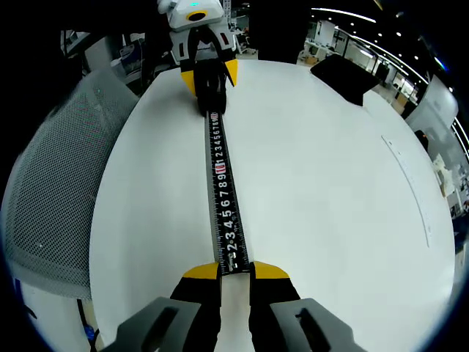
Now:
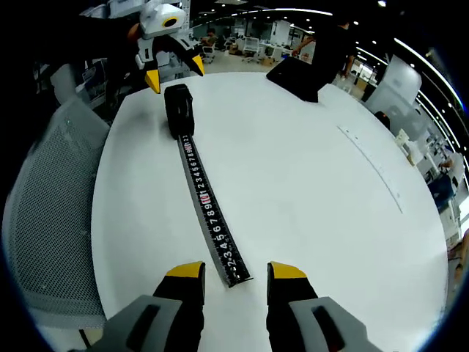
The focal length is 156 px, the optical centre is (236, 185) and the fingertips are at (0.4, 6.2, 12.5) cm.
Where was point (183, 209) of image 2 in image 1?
[194, 188]
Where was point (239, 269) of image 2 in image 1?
[239, 257]
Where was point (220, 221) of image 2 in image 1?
[232, 205]
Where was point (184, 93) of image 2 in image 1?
[218, 68]
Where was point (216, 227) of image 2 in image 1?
[226, 212]
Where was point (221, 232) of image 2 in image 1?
[231, 218]
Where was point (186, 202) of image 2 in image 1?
[200, 180]
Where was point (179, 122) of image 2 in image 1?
[210, 100]
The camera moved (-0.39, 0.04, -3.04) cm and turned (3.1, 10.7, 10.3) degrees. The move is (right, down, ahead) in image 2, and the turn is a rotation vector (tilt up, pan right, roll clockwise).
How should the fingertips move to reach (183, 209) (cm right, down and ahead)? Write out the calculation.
In image 1: (194, 188)
Lens distortion: too large to triangulate
Estimated depth ≈ 18.4 cm
Right of the camera ≈ -6.5 cm
Down from the camera ≈ 2.9 cm
From the fingertips = (right, down, depth) - fingertips = (-6.5, 2.9, 18.4) - (0.4, 6.2, 12.5) = (-6.9, -3.3, 5.9) cm
If I closed now, would that point be between the fingertips? no
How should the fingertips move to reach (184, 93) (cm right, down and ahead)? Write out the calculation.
In image 1: (218, 68)
Lens distortion: too large to triangulate
Estimated depth ≈ 22.4 cm
Right of the camera ≈ -9.0 cm
Down from the camera ≈ -16.0 cm
From the fingertips = (right, down, depth) - fingertips = (-9.0, -16.0, 22.4) - (0.4, 6.2, 12.5) = (-9.4, -22.2, 9.9) cm
If I closed now, would that point be between the fingertips? no
